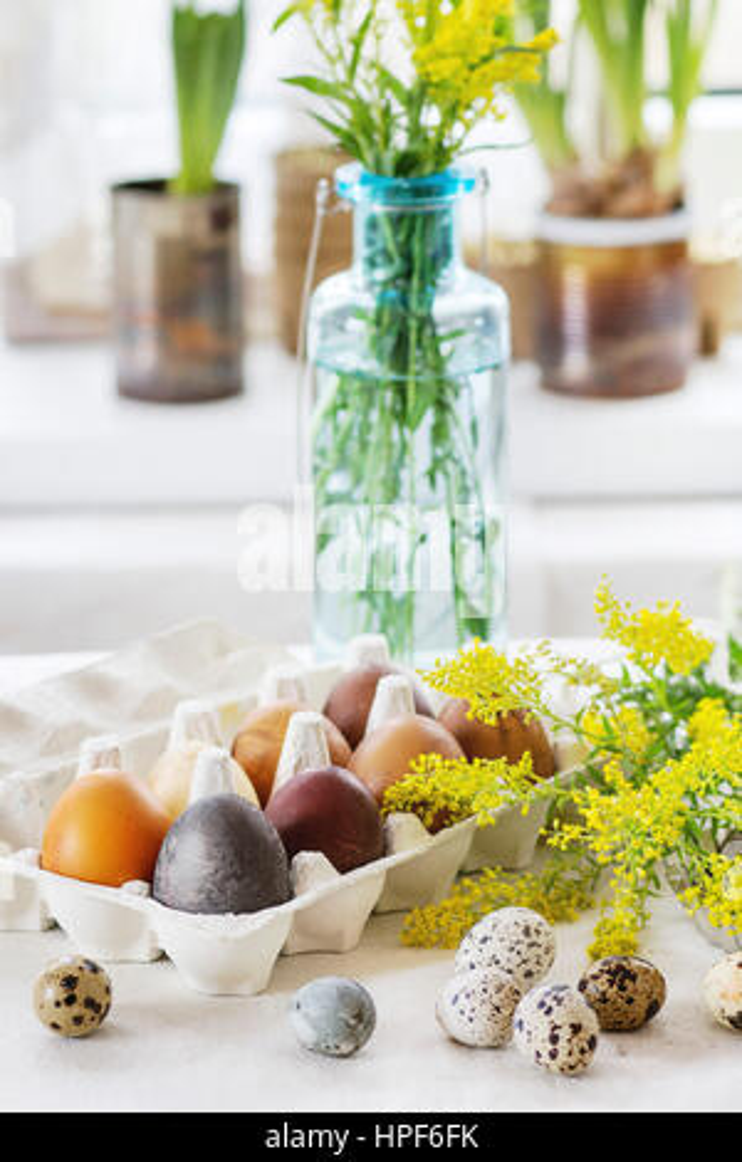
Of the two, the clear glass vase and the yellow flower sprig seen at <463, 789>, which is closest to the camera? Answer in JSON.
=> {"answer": "yellow flower sprig"}
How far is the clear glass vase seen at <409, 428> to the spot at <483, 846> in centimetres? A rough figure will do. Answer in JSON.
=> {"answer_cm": 23}
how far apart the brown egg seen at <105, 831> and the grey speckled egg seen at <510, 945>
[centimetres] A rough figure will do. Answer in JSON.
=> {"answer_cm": 15}
